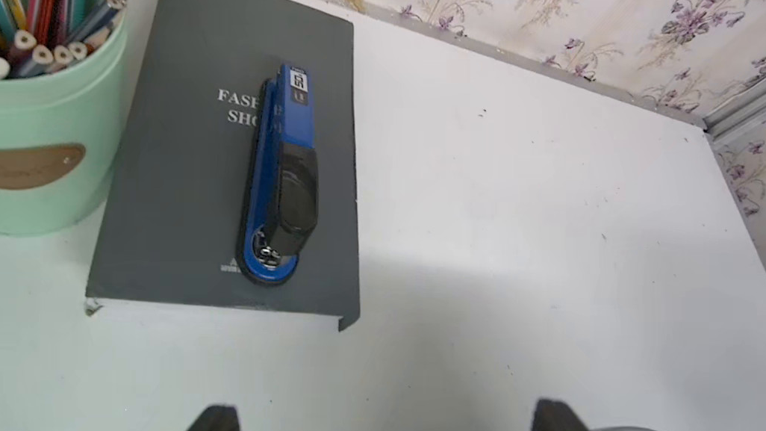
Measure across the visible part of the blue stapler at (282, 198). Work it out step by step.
Physical size: about 14.7 cm
Opposite edges: (269, 284), (303, 70)
Size in the image = sqrt((303 - 269)^2 + (284 - 70)^2) = 217 px
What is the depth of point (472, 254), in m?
0.470
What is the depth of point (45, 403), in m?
0.282
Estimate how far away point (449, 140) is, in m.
0.530
